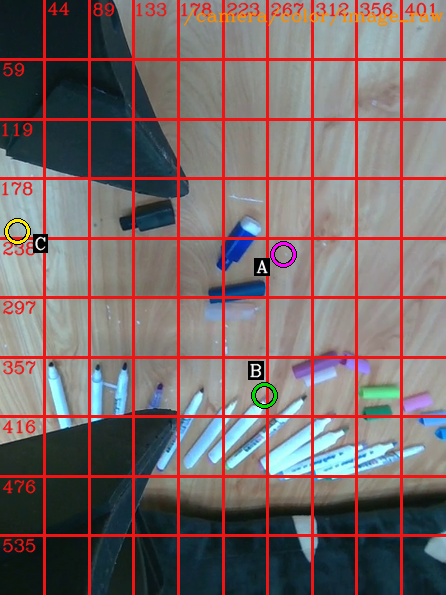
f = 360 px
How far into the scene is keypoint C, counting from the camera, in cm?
22.6 cm
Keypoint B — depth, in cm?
35.4 cm
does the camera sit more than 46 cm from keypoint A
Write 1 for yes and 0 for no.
0
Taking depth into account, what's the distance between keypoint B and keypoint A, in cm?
15.5 cm
